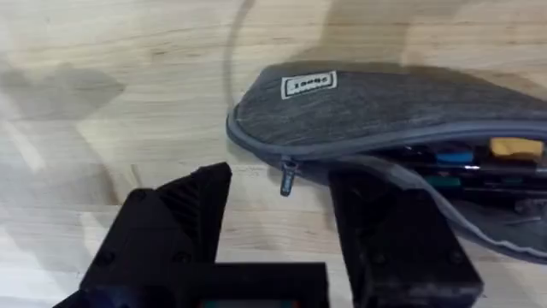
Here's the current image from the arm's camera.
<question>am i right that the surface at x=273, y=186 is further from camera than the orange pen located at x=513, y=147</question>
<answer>yes</answer>
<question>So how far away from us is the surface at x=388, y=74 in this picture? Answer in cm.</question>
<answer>I'd estimate 21.7 cm.</answer>
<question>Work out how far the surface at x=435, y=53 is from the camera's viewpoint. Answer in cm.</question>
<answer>22.7 cm, roughly.</answer>
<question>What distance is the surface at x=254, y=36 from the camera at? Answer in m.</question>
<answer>Roughly 0.244 m.</answer>
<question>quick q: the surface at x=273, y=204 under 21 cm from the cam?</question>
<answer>no</answer>
